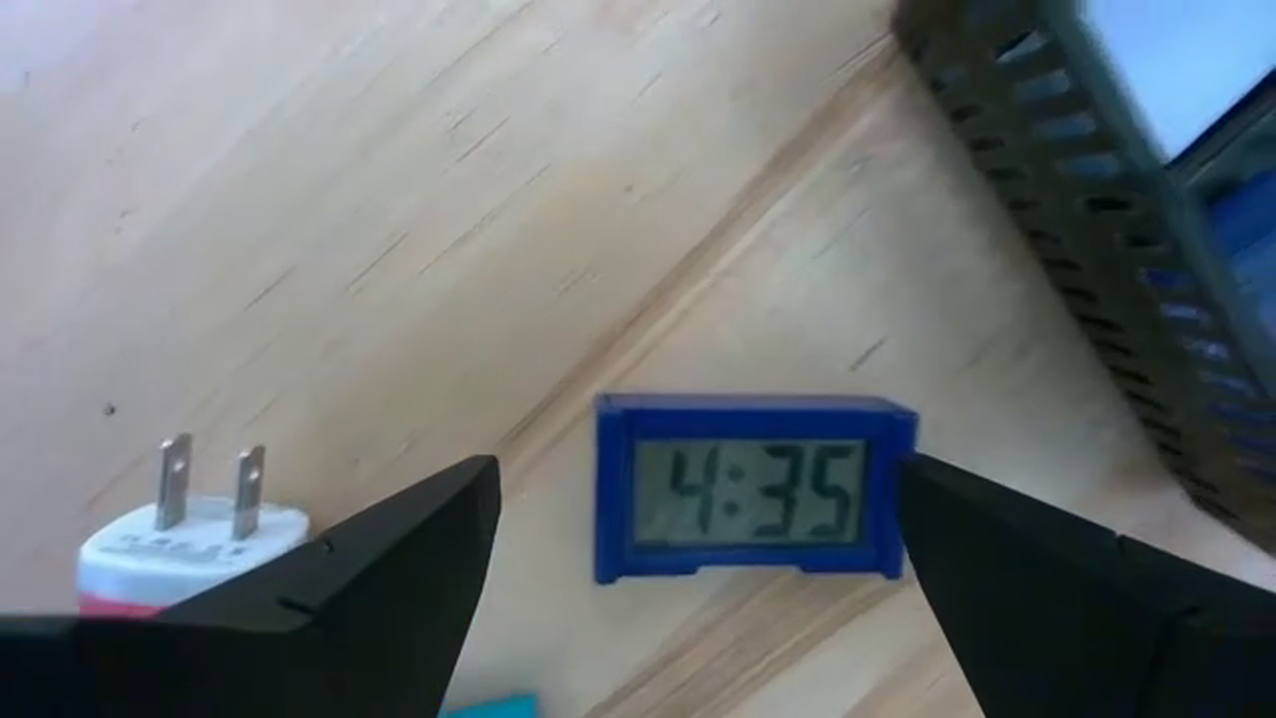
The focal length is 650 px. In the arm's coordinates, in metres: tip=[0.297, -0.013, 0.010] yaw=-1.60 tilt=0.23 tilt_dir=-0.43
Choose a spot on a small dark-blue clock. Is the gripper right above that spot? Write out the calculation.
Small dark-blue clock: at (754, 489)
Spot straight below the gripper: (690, 454)
Error right in the picture ≈ 0.013 m
Error up in the picture ≈ -0.008 m
Picture right, in the arm's axes = (cos(yaw), sin(yaw)) = (cos(-1.60), sin(-1.60)) = (-0.029, -1.000)
Picture up, in the arm's axes = (-sin(yaw), cos(yaw)) = (1.000, -0.029)
Move = error right × picture right + error up × picture up = 0.013 × (-0.029, -1.000) + (-0.008) × (1.000, -0.029) = (-0.008, -0.013) m
Target = tip + move = (0.297, -0.013) + (-0.008, -0.013) = (0.289, -0.026) m
Distance to move = √((-0.008)² + (-0.013)²) = 0.015 m
Lined up (within 0.02 m)? 0.015 < 0.02, so yes
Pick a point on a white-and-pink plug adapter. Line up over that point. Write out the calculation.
White-and-pink plug adapter: at (190, 539)
Spot straight below the gripper: (690, 454)
Error right in the picture ≈ -0.088 m
Error up in the picture ≈ -0.011 m
Picture right, in the arm's axes = (cos(yaw), sin(yaw)) = (cos(-1.60), sin(-1.60)) = (-0.029, -1.000)
Picture up, in the arm's axes = (-sin(yaw), cos(yaw)) = (1.000, -0.029)
Move = error right × picture right + error up × picture up = -0.088 × (-0.029, -1.000) + (-0.011) × (1.000, -0.029) = (-0.008, 0.088) m
Target = tip + move = (0.297, -0.013) + (-0.008, 0.088) = (0.289, 0.075) m
Distance to move = √((-0.008)² + 0.088²) = 0.088 m
Lined up to begin with (within 0.02 m)? 0.088 ≥ 0.02, so no
